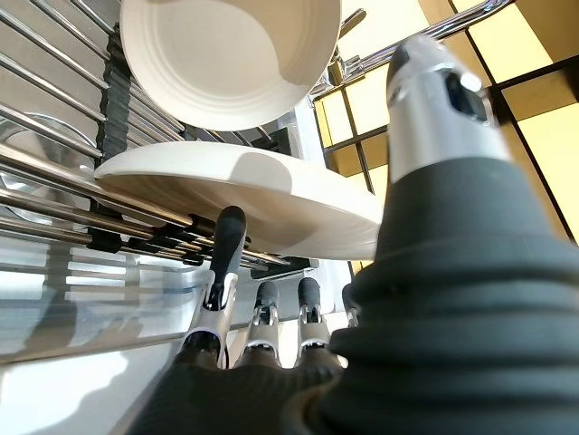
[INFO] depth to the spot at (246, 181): 11.3 cm
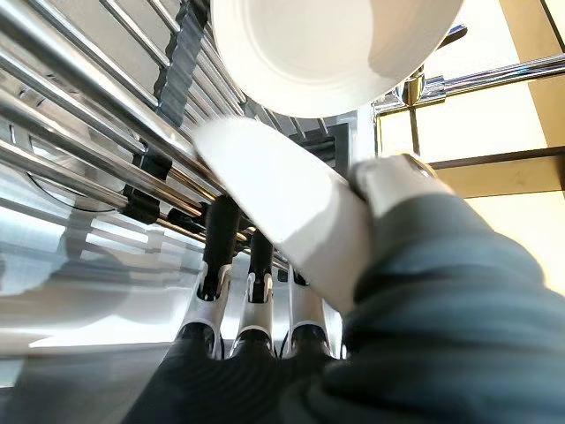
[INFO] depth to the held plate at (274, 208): 8.7 cm
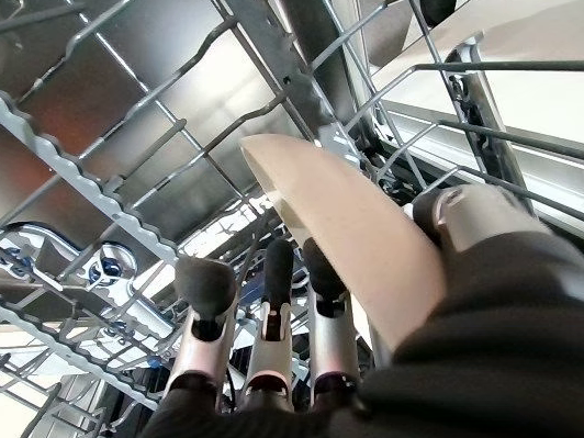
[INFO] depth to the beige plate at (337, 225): 8.7 cm
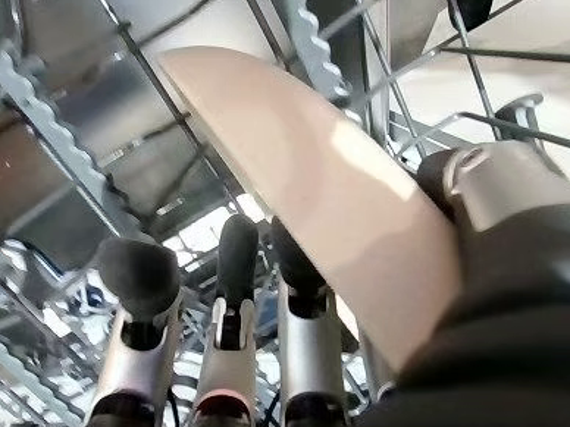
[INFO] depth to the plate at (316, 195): 8.7 cm
